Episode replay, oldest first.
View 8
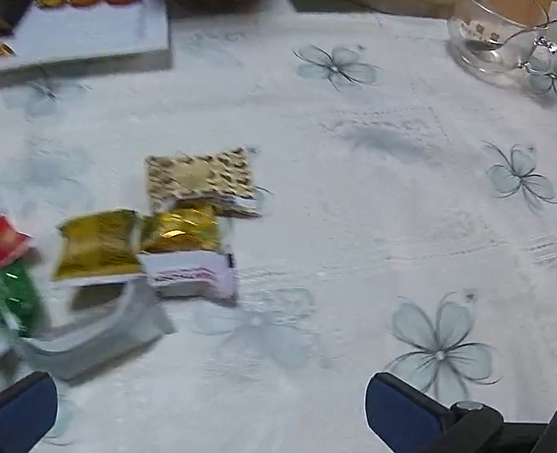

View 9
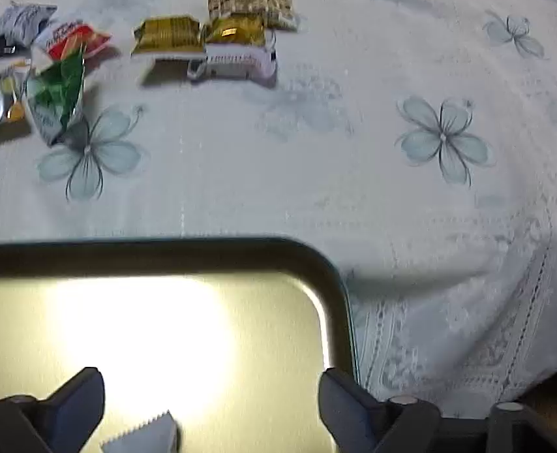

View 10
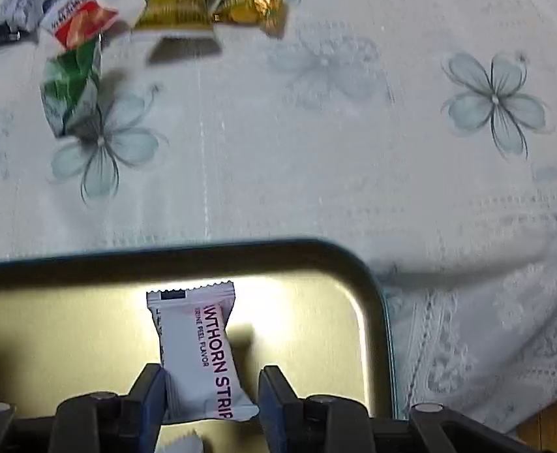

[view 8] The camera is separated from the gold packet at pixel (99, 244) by 26 cm.
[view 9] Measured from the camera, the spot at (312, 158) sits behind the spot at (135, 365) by 8 cm.
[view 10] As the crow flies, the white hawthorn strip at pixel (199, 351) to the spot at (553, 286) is 21 cm.
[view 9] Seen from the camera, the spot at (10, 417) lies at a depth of 8 cm.
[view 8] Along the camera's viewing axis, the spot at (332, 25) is 46 cm out.
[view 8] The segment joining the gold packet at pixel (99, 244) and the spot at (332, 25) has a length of 33 cm.
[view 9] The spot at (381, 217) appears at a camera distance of 30 cm.
